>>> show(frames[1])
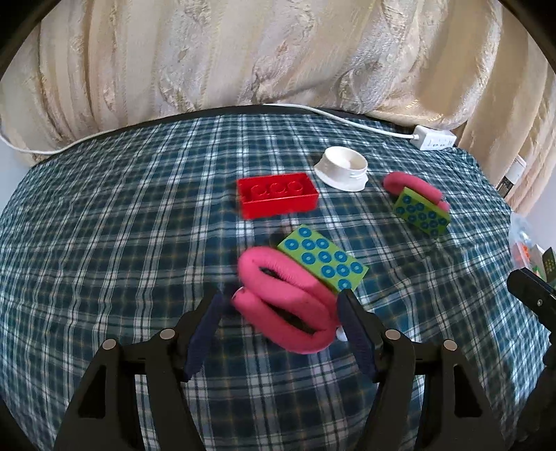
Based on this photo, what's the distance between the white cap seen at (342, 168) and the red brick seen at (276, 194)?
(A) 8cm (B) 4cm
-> (A) 8cm
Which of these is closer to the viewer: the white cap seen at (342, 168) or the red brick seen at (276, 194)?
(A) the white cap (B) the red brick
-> (B) the red brick
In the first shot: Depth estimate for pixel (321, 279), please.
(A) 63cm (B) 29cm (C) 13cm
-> (C) 13cm
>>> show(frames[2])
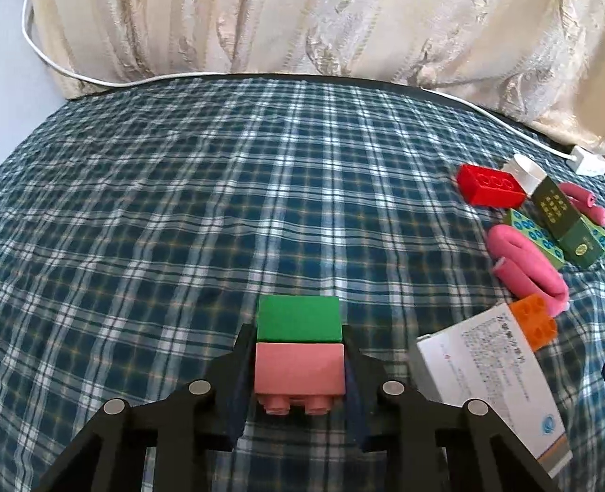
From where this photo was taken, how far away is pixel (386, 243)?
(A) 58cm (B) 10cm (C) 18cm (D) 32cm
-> (C) 18cm
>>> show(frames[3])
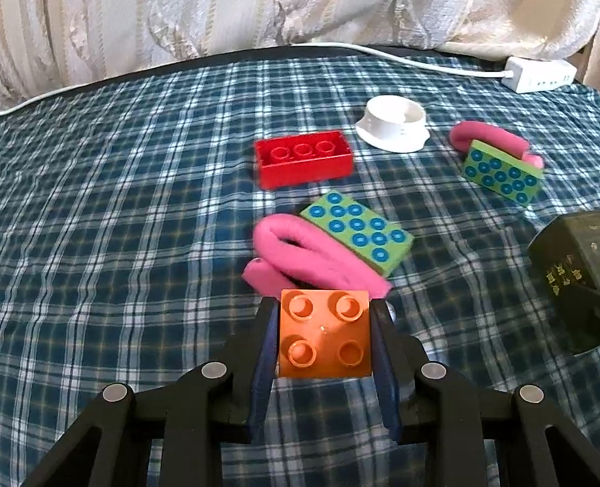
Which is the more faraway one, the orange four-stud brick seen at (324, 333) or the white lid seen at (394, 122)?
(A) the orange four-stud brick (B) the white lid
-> (B) the white lid
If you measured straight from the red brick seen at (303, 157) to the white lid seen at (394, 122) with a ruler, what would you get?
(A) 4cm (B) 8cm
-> (B) 8cm
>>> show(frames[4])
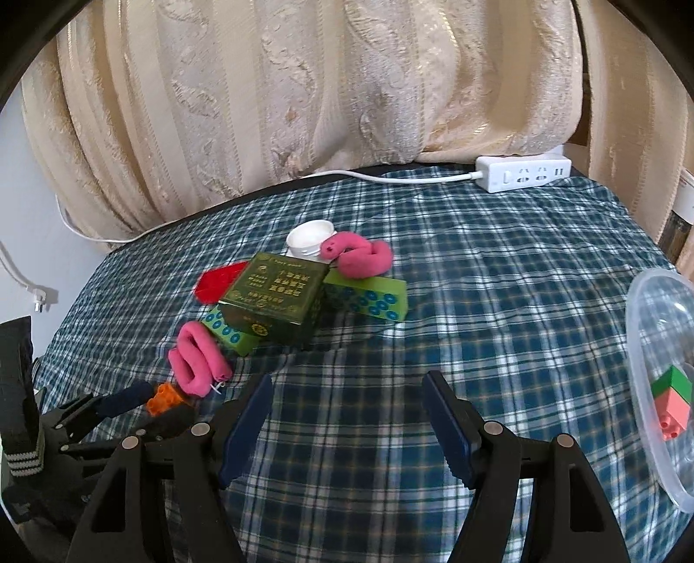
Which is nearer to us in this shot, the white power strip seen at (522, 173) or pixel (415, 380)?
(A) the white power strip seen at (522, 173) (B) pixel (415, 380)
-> (B) pixel (415, 380)
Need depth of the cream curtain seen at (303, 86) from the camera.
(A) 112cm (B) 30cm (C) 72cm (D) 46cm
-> (B) 30cm
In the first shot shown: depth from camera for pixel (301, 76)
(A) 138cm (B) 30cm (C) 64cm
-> (B) 30cm
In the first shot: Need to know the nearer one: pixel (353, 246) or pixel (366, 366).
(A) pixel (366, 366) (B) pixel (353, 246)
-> (A) pixel (366, 366)
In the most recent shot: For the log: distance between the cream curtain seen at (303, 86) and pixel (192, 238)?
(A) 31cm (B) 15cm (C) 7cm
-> (A) 31cm
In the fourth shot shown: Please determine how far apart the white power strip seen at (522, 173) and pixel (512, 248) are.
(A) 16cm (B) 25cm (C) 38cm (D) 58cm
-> (A) 16cm
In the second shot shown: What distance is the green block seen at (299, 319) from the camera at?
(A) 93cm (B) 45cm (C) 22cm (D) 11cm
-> (D) 11cm
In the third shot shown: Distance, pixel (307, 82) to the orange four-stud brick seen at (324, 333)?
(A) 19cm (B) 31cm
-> (B) 31cm
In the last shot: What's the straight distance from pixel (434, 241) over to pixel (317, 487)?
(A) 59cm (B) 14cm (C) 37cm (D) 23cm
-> (D) 23cm
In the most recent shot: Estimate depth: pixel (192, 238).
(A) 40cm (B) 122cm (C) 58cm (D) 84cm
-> (A) 40cm
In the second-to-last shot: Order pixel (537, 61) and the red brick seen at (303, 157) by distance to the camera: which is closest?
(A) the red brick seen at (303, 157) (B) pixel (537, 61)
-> (A) the red brick seen at (303, 157)
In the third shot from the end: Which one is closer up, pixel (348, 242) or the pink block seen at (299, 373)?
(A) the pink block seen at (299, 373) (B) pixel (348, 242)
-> (A) the pink block seen at (299, 373)
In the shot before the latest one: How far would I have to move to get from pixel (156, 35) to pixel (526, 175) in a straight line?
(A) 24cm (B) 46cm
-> (B) 46cm
